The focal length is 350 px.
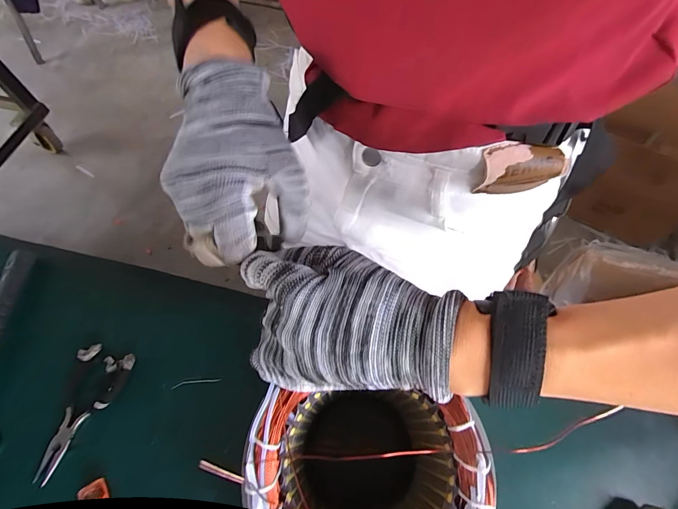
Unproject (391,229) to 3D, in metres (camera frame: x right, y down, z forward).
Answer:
(0.054, -0.026, 0.358)

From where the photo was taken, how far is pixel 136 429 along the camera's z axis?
35.2 centimetres

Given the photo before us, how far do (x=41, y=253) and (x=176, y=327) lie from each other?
7.81 inches

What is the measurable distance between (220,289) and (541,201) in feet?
1.144

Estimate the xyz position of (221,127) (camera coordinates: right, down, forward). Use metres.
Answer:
(-0.071, -0.077, 0.211)

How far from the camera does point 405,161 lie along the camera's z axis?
0.281m

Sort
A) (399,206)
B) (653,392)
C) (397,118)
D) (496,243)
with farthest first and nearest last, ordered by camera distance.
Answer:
(496,243), (399,206), (397,118), (653,392)

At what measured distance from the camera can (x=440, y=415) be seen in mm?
229

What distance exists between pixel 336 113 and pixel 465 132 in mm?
105

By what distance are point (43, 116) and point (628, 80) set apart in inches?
68.16

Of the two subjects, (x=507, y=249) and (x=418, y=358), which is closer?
(x=418, y=358)

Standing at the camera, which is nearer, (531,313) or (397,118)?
(531,313)

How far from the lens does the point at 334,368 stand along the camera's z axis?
0.606 feet

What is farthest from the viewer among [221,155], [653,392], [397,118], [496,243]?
[496,243]

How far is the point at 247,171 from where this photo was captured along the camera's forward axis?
209 millimetres

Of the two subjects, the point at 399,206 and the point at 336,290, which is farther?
the point at 399,206

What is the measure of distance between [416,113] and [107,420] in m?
0.406

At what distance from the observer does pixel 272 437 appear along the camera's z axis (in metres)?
0.200

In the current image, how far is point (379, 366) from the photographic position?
7.18 inches

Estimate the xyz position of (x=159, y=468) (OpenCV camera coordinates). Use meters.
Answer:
(-0.178, 0.211, 0.345)

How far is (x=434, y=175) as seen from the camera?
10.97 inches

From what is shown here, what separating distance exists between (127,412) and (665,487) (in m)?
0.537

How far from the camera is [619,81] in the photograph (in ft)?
0.732
